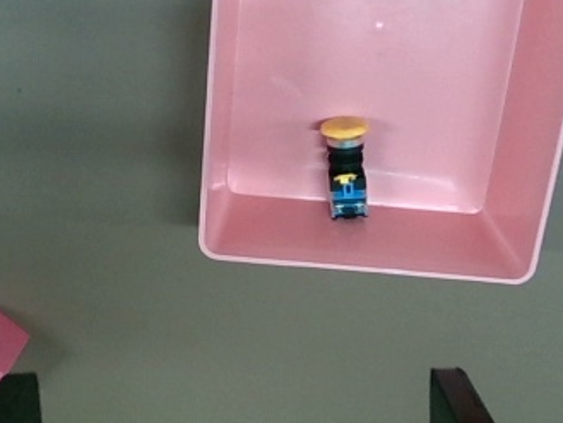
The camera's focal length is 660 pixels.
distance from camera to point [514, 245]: 19 inches.
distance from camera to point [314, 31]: 20 inches.
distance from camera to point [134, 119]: 21 inches.
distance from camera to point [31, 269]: 24 inches.
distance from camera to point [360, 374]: 25 inches.
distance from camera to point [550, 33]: 18 inches.
